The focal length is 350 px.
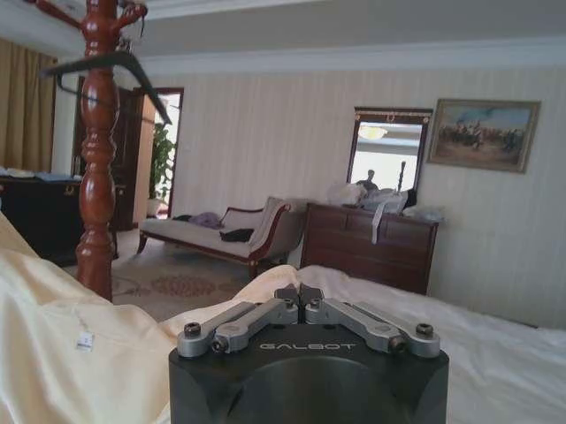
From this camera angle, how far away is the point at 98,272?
0.876 meters

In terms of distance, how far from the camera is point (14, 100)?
4058 millimetres

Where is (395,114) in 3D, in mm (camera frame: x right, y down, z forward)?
(1151, -984, 3401)

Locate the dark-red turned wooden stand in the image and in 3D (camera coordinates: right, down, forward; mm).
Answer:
(95, 185), at (-450, -69, 847)

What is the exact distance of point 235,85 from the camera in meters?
4.278

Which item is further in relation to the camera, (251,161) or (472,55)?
(251,161)

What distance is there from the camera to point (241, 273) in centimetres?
376.2

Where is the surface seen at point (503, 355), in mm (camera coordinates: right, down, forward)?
(705, 445, 1076)

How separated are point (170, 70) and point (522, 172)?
4329mm

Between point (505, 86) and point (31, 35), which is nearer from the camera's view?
point (505, 86)

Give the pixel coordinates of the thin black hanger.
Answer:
(112, 61)

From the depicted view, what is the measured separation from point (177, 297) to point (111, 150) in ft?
7.252

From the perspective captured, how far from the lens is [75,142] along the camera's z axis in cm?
440.2

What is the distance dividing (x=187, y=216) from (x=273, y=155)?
131.8cm

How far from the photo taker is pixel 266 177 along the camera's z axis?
4127 millimetres

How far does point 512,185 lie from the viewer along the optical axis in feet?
10.015

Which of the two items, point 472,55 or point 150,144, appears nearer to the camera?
point 472,55

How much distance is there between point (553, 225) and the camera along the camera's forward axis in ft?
9.620

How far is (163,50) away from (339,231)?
324.9 cm
